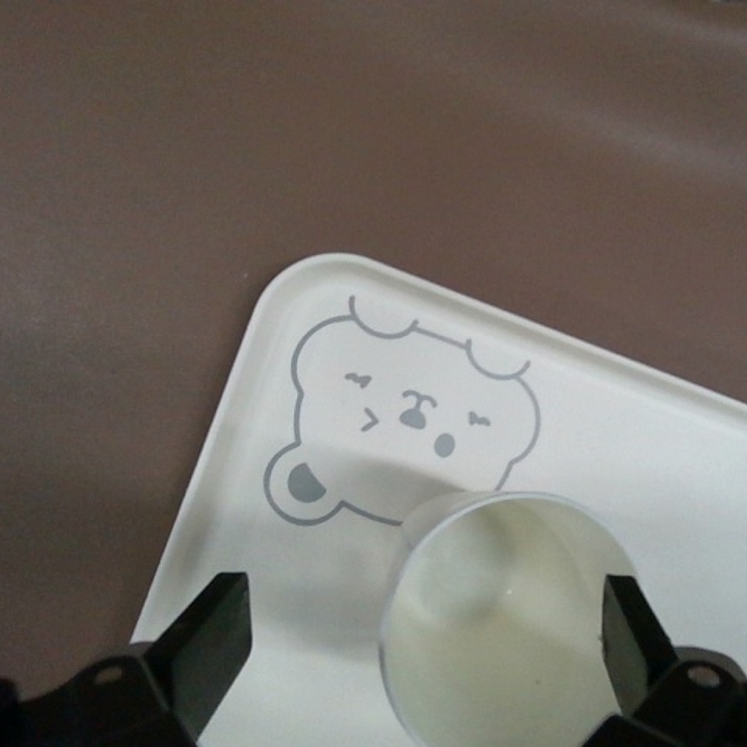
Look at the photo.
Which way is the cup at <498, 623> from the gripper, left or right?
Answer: I'm going with right.
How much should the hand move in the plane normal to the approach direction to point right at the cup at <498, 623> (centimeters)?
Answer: You'd move 2.4 centimeters to the right and 3.7 centimeters down.
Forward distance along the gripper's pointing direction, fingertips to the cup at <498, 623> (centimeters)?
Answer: I'd say 6.4 centimeters.
